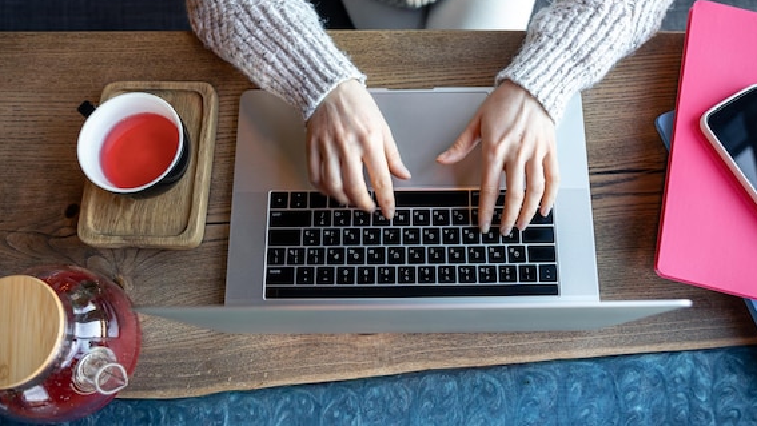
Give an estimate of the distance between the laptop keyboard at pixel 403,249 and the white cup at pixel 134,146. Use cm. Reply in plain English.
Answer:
approx 25.1 centimeters
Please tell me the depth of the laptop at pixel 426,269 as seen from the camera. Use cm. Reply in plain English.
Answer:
It's 69.3 centimeters away.
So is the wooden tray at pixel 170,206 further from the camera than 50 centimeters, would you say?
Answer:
Yes
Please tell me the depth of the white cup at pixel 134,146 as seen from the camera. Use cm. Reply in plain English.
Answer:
69.6 centimeters or so.
